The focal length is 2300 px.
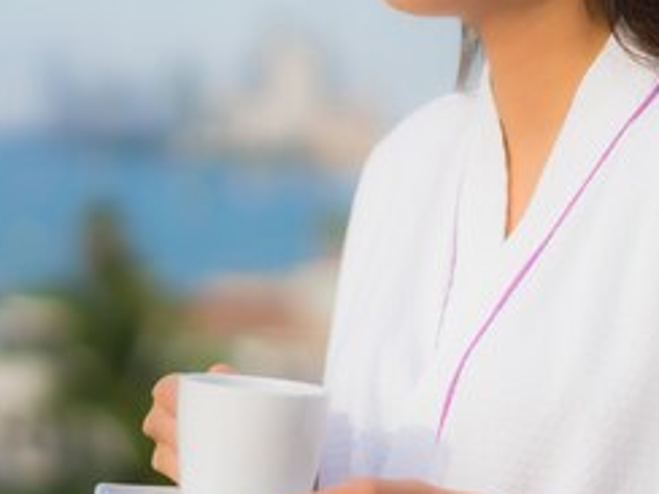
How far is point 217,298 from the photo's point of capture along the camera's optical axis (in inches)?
2198

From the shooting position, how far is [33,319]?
4.40 meters

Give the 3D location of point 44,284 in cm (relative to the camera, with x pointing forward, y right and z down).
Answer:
(433, -53, 7)

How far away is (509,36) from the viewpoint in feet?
3.84

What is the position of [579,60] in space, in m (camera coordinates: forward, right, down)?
(1.17, 0.13, -0.09)

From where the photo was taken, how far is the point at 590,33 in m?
1.16

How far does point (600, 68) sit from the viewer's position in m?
1.15

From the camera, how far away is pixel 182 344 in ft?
14.2

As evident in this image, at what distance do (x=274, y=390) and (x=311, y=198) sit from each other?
60.4m

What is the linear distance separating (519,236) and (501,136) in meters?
0.10

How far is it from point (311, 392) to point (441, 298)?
0.64 feet

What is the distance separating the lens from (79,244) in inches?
173

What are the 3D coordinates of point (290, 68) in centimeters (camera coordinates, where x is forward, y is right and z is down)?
(5697, -97, -442)

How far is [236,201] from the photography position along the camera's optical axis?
63418mm

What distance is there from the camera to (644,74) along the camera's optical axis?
3.75ft
